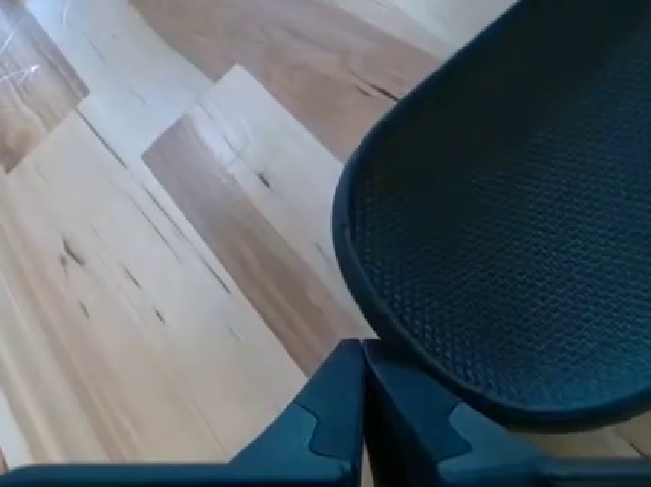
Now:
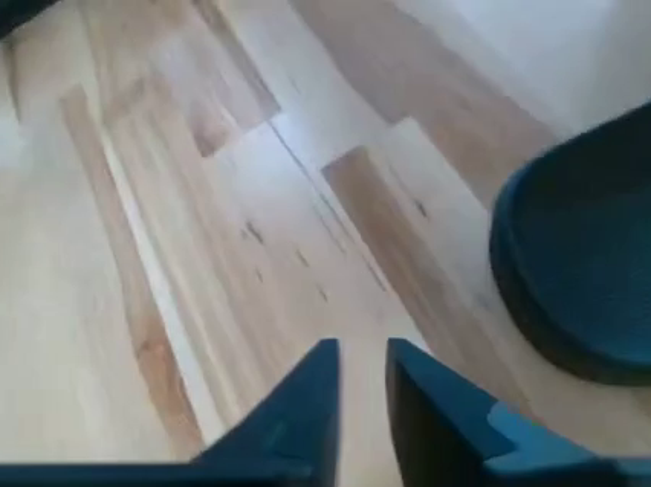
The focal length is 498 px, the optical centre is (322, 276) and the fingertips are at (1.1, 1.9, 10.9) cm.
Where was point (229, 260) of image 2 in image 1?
[47, 295]
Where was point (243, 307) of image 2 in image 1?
[69, 353]
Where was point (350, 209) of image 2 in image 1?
[180, 200]
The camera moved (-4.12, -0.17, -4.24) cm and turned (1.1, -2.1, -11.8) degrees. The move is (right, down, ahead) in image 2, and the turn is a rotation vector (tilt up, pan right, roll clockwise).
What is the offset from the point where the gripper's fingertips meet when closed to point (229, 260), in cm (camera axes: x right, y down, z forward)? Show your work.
Match in image 1: (47, 295)
Lens distortion: small
With the camera's turn undone = (47, 295) rotated by (-1.1, 2.1, 11.8) degrees = (71, 250)
Parallax in x = 71 - 229 = -158 px
Pixels from centre = 71 - 322 = -251 px
Depth = (focal length * move right - pixels from centre * move ahead) / parallax = (498 * (-4.12) - (-251) * (-4.24)) / (-158) = (-2051.76 - 1064.24) / (-158) = -3116 / (-158) = 19.7 cm
Right of the camera = (x - centre x) * depth / focal length = (229 - 322) * 19.7 / 498 = -3.7 cm
Down from the camera = (y - centre y) * depth / focal length = (260 - 276) * 19.7 / 498 = -0.6 cm
Offset = (right, down, depth) - fingertips = (-3.7, -0.6, 19.7) - (1.1, 1.9, 10.9) = (-4.8, -2.5, 8.8) cm
Between the fingers? no
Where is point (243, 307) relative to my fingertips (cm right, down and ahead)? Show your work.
Match in image 1: (69, 353)
Lens distortion: small
With the camera's turn undone = (69, 353) rotated by (-1.1, 2.1, 11.8) degrees = (80, 311)
Parallax in x = 80 - 243 = -163 px
Pixels from centre = 80 - 322 = -242 px
Depth = (focal length * move right - pixels from centre * move ahead) / parallax = (498 * (-4.12) - (-242) * (-4.24)) / (-163) = (-2051.76 - 1026.08) / (-163) = -3077.84 / (-163) = 18.9 cm
Right of the camera = (x - centre x) * depth / focal length = (243 - 322) * 18.9 / 498 = -3.0 cm
Down from the camera = (y - centre y) * depth / focal length = (307 - 276) * 18.9 / 498 = 1.2 cm
Offset = (right, down, depth) - fingertips = (-3.0, 1.2, 18.9) - (1.1, 1.9, 10.9) = (-4.1, -0.7, 8.0) cm
Between the fingers? no
